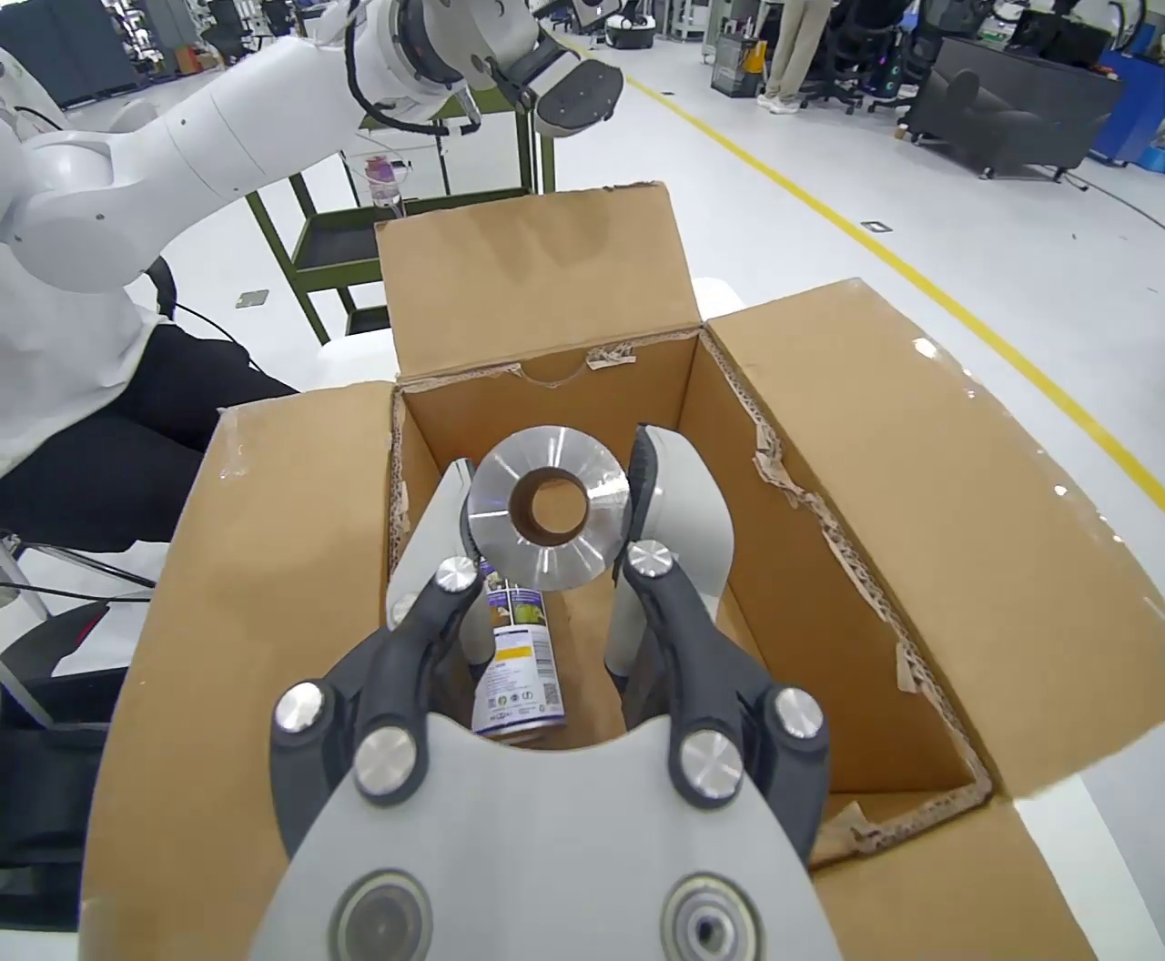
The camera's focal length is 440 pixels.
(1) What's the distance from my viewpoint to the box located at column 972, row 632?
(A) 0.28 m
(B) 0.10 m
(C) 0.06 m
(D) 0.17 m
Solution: (D) 0.17 m
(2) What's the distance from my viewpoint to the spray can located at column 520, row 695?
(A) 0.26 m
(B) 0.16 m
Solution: (A) 0.26 m
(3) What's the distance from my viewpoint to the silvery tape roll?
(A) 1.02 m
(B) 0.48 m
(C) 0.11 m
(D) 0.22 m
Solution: (C) 0.11 m
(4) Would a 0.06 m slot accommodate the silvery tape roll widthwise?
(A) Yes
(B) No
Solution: (A) Yes
